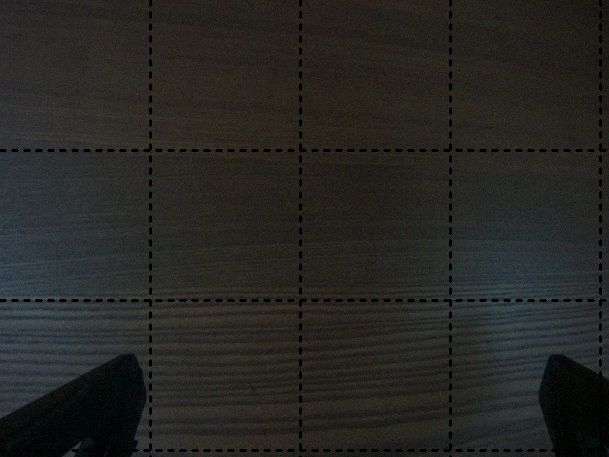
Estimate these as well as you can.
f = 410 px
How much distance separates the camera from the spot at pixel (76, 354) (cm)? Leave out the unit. 31.5
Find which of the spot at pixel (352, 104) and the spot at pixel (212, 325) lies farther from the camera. spot at pixel (352, 104)
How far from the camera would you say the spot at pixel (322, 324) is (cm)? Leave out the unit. 35.6
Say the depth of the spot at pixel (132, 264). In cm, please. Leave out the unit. 34.0
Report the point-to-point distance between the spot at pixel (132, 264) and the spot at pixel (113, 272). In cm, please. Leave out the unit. 1.4
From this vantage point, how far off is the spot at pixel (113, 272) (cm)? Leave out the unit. 33.5
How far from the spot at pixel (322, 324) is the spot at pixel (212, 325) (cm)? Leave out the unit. 9.1
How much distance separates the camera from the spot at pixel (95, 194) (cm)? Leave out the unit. 35.0
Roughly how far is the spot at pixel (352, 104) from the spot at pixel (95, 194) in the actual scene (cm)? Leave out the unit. 25.2
